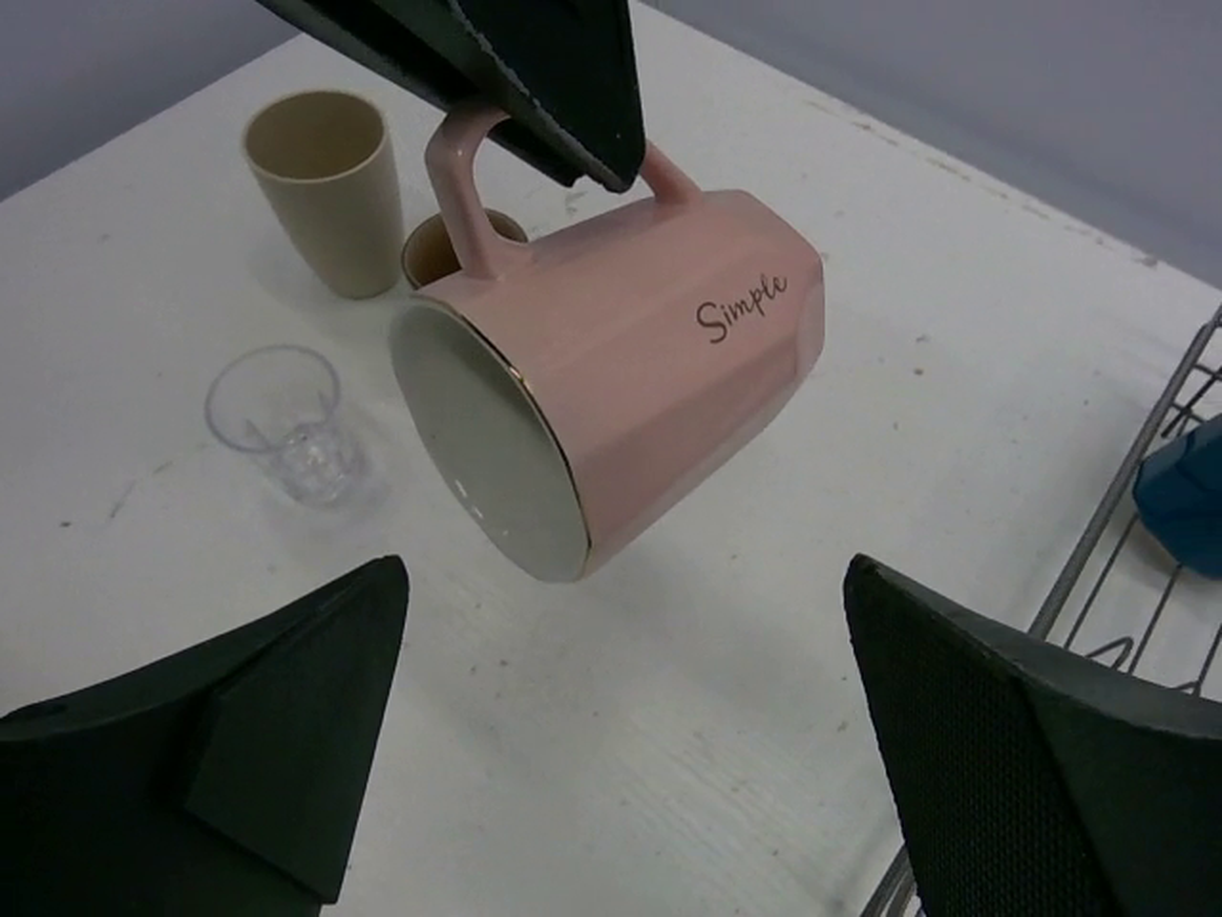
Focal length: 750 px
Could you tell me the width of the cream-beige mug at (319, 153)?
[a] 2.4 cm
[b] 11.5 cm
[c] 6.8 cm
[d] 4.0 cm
c
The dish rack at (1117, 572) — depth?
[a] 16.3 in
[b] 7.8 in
a
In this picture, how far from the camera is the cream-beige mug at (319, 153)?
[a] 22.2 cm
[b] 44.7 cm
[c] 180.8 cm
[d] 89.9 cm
b
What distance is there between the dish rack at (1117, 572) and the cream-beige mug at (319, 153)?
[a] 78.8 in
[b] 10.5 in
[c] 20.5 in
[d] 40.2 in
c
